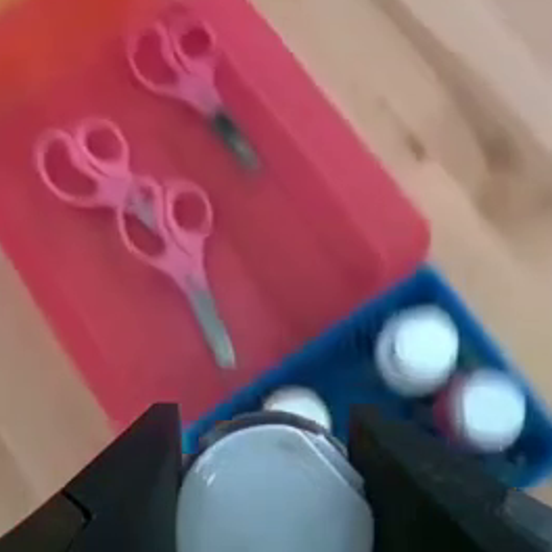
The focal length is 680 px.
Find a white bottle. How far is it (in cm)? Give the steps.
Position in the image: (417, 337)
Edges: (385, 383), (450, 318)
Size in pixels = √((450 − 385)² + (383 − 318)²) = 92 px
Physical size ≈ 4.2 cm
Distance = focal length × physical size / size in pixels = 680 × 4.2 / 92 = 31.0 cm
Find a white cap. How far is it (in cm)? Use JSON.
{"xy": [272, 509], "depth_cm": 9.6}
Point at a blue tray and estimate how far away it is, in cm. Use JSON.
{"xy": [329, 366], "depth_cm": 37.1}
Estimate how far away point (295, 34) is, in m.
0.43
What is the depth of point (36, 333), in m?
0.42
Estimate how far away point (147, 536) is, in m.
0.07
